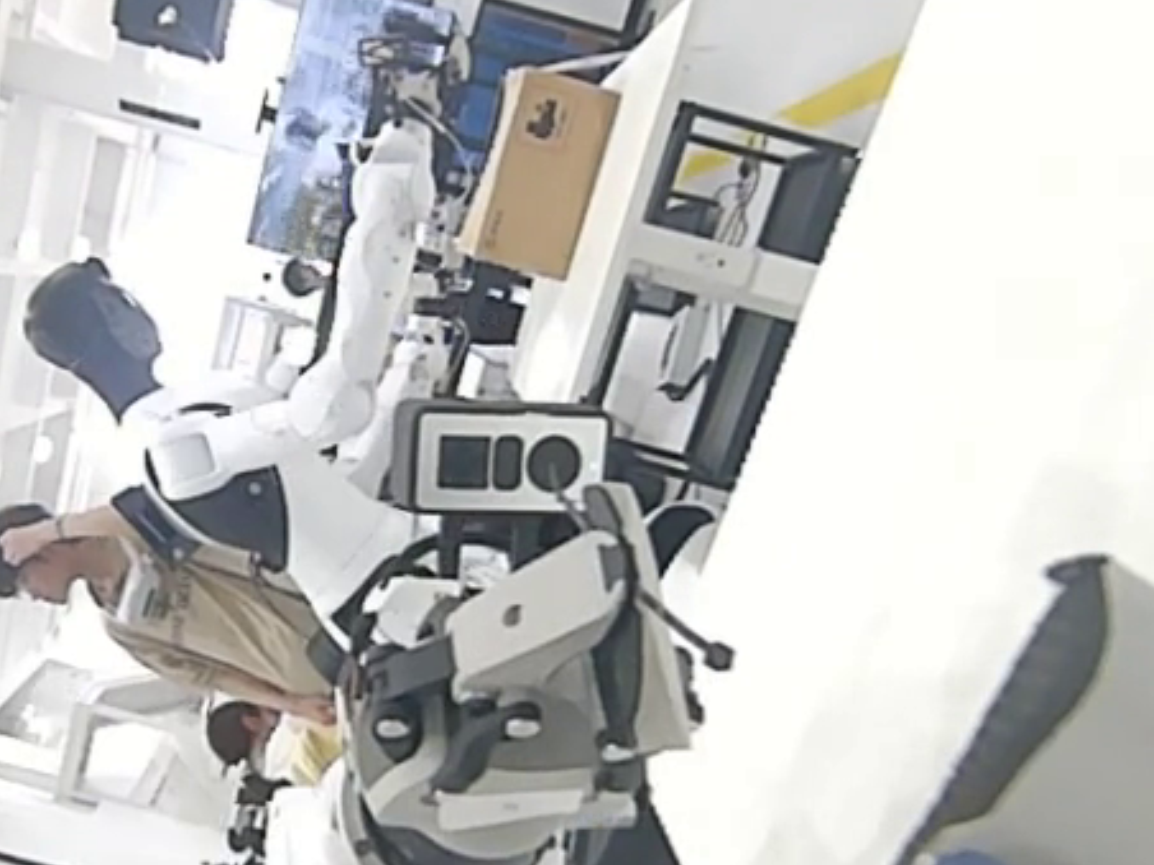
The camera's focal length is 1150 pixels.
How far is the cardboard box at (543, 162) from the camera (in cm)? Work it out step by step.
Actual span: about 29.8 cm
Endpoints: (516, 271), (564, 78)
Span in the image = sqrt((564 - 516)^2 + (271 - 78)^2) = 199 px
Distance = focal length * actual span / span in the image = 1150 * 29.8 / 199 = 172.2 cm
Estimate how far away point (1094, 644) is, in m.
0.086
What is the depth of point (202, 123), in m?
4.932
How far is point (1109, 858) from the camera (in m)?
0.079
